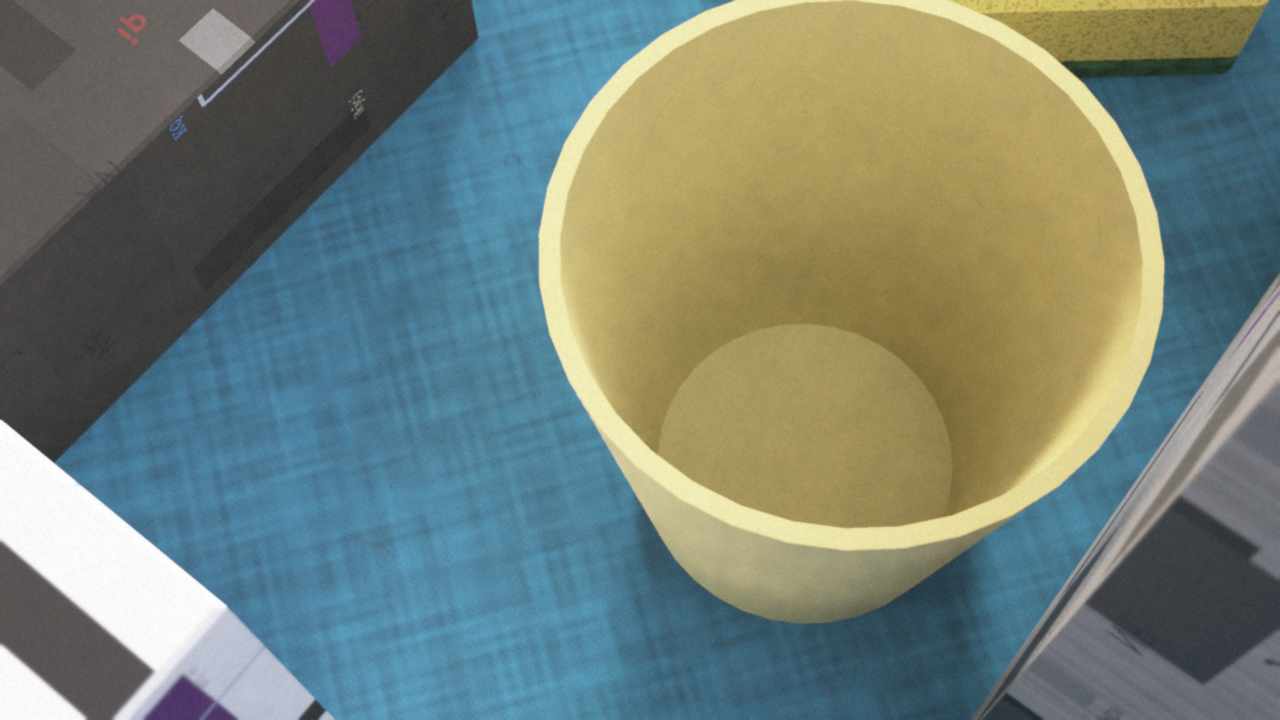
From where this photo was taken, how far away is the cup at (846, 290)? Roughly is fine.
Answer:
The cup at (846, 290) sits about 0.34 m away.
Estimate the distance between the camera and pixel (223, 517). Roughly is fine.
Answer:
0.35 m from the camera.
How far does pixel (98, 247) lie from the point of view of this shot? Roughly is fine.
Answer:
The depth is 0.32 m.
How far does pixel (366, 77) lie from the point of view of this shot? Roughly is fine.
Answer:
Around 0.36 m.
distance camera pixel (1208, 42)
Roughly is fine.
Answer:
It's roughly 0.37 m from the lens.
I'm trying to tell which is farther from the camera, pixel (112, 335) or pixel (186, 579).
Answer:
Pixel (112, 335) is farther.
